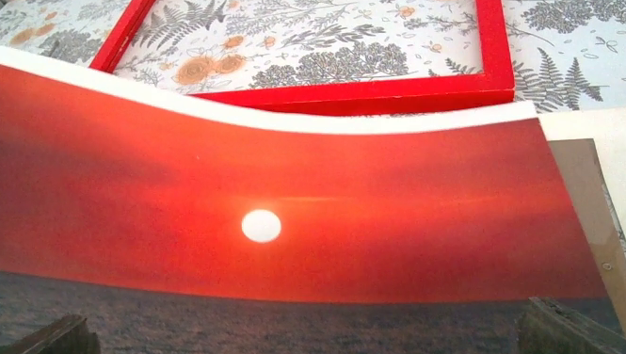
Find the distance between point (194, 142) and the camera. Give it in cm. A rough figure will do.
Roughly 29 centimeters.
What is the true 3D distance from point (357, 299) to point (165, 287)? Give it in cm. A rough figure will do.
Just about 12 centimeters.
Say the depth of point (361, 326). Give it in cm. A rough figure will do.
The camera is 23 centimeters from point (361, 326).
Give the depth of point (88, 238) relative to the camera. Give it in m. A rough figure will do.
Roughly 0.24 meters from the viewpoint.
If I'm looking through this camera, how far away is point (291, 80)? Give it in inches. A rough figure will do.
It's roughly 16 inches from the lens.
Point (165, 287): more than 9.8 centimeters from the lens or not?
yes
